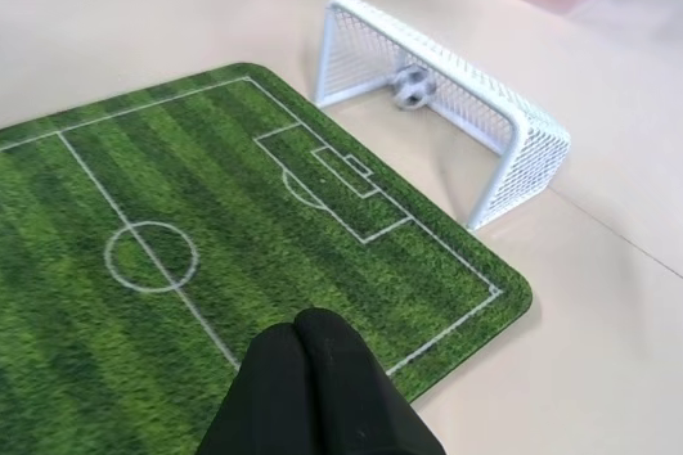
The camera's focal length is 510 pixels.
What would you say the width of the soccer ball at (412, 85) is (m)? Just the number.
0.023
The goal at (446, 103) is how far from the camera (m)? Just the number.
0.287
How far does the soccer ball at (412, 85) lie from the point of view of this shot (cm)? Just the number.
27.6
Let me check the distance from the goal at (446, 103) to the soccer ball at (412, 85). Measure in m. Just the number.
0.026
